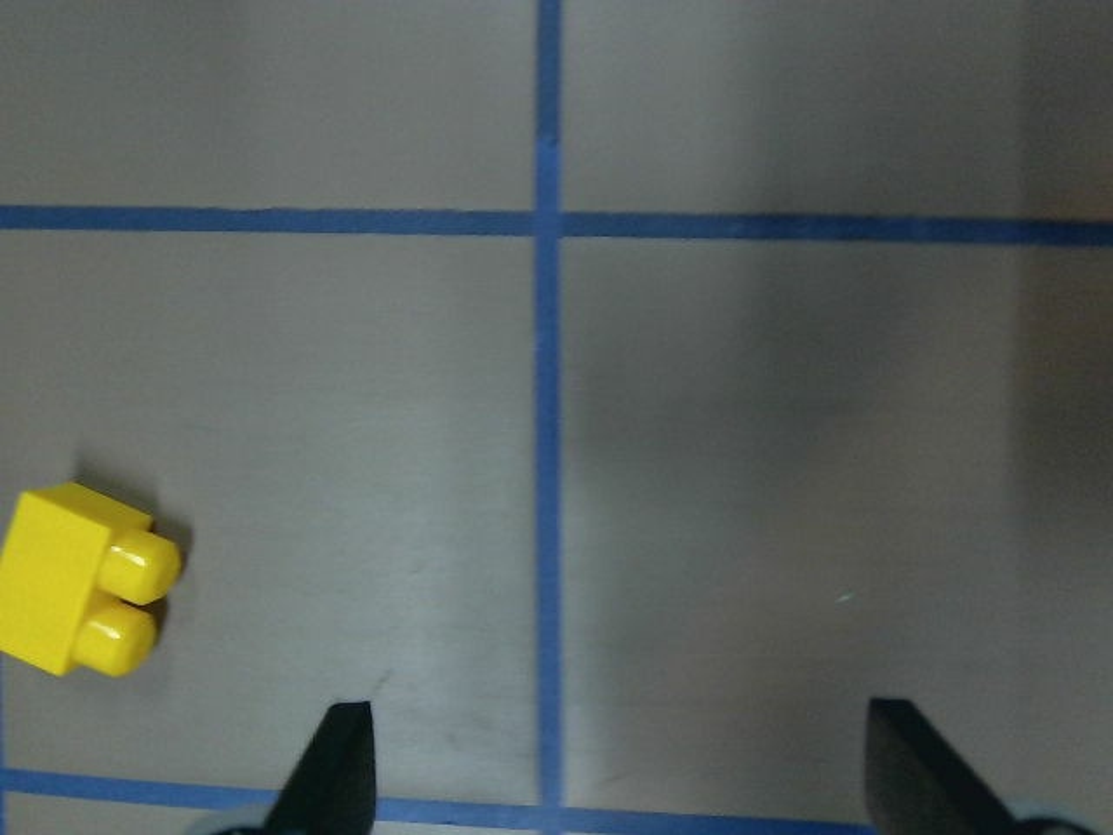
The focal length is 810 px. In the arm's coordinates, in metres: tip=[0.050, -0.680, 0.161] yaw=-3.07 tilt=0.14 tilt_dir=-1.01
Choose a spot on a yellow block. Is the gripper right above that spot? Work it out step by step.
Yellow block: pixel (82, 557)
Going straight down, the gripper lands at: (623, 565)
Gap right in the image ≈ -0.214 m
Gap up in the image ≈ 0.009 m
Image right, in the arm's axes = (cos(yaw), sin(yaw)) = (cos(-3.07), sin(-3.07)) = (-0.997, -0.072)
Image up, in the arm's axes = (-sin(yaw), cos(yaw)) = (0.072, -0.997)
Move = gap right · image right + gap up · image up = -0.214 · (-0.997, -0.072) + 0.009 · (0.072, -0.997) = (0.214, 0.006) m
Target = tip + move = (0.050, -0.680) + (0.214, 0.006) = (0.264, -0.674) m
Length of the move = √(0.214² + 0.006²) = 0.214 m
Lined up (within 0.02 m)? 0.214 ≥ 0.02, so no
